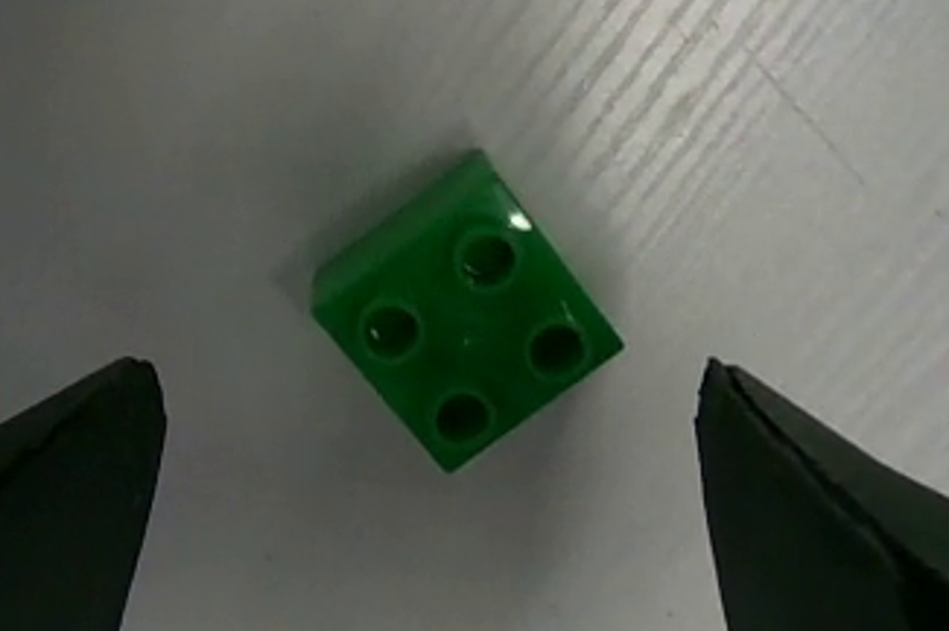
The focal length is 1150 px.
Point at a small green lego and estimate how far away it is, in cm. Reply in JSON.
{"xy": [468, 311], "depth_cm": 15.4}
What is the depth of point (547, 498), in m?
0.185
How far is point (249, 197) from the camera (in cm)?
16.7
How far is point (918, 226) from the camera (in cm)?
17.9
